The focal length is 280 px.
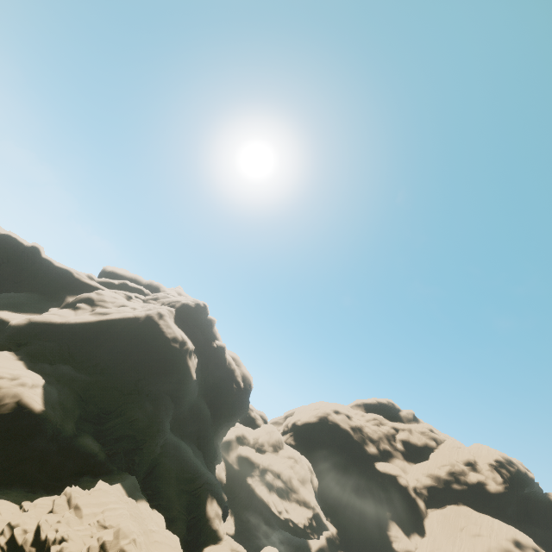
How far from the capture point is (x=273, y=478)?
73.7 metres

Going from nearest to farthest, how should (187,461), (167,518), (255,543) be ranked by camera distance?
1. (167,518)
2. (187,461)
3. (255,543)

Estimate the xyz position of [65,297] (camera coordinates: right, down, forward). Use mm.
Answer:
(-33977, 3405, 44469)

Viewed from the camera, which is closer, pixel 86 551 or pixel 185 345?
pixel 86 551

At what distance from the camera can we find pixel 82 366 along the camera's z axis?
3650cm

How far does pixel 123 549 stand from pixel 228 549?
83.4 feet

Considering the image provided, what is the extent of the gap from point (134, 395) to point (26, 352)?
13909 millimetres

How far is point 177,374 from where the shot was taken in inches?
1709

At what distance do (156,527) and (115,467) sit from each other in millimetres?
9146

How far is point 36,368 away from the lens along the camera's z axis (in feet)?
99.3

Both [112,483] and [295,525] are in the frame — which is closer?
[112,483]

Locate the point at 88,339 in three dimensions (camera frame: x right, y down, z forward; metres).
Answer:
(-25.83, 8.73, 38.00)

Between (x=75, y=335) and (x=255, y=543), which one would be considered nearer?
(x=75, y=335)

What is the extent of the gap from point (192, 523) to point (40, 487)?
2098 cm

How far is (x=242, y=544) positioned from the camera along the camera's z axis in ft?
210

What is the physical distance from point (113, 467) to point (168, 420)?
9.71 metres

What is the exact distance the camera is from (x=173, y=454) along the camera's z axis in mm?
40281

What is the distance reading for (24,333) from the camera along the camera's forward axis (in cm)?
3303

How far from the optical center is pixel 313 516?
66500 mm

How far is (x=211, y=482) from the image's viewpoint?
42719 mm

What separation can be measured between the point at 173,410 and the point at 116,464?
12384mm

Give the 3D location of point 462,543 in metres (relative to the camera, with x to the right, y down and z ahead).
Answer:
(52.86, 75.81, 78.12)

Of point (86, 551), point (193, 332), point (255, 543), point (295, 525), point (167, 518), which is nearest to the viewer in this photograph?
point (86, 551)
